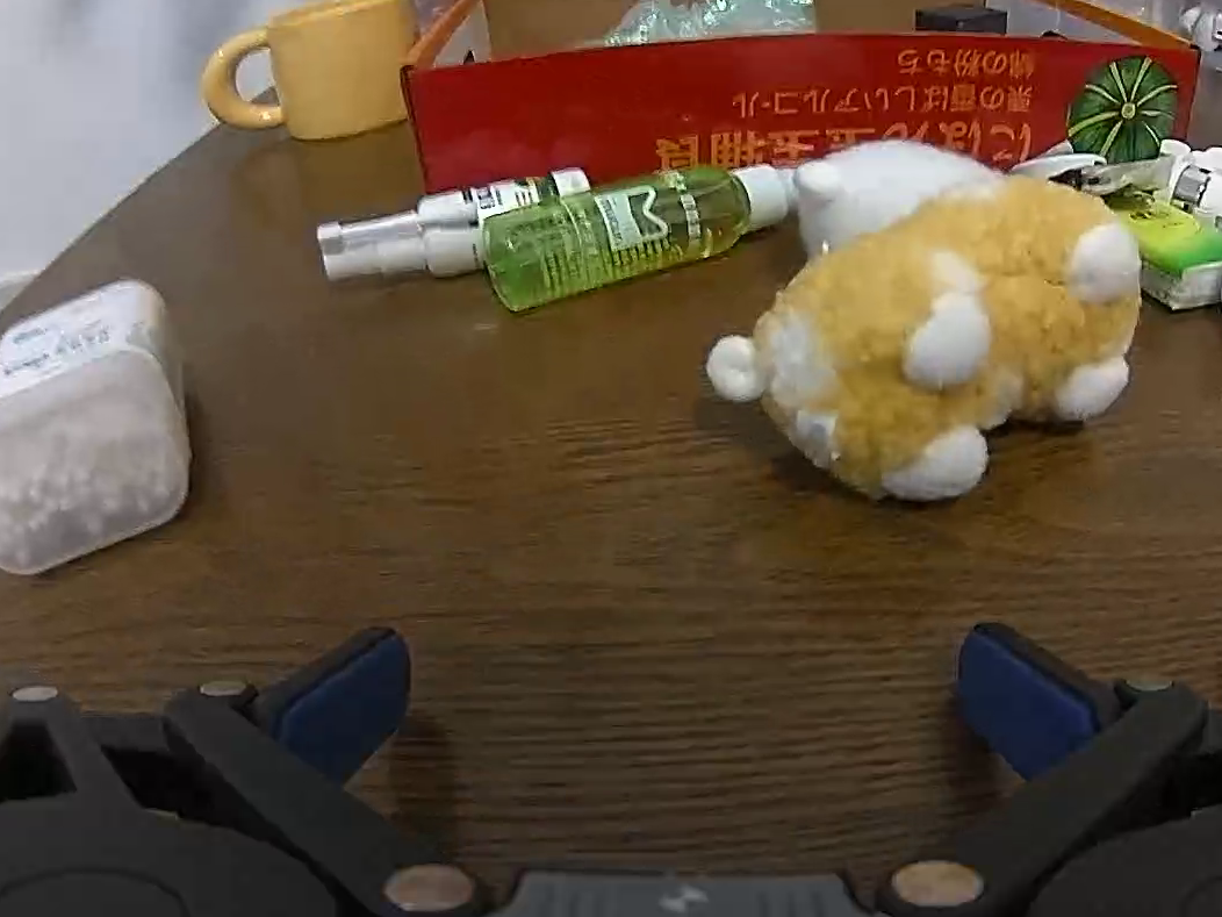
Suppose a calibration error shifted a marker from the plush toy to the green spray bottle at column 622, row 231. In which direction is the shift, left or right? left
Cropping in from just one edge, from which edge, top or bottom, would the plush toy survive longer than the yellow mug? top
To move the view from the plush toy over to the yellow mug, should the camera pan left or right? left
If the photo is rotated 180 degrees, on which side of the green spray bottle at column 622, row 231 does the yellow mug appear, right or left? right
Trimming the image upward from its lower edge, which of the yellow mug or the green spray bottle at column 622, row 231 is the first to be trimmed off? the green spray bottle
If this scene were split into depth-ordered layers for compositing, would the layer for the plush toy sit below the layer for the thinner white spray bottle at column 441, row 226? no
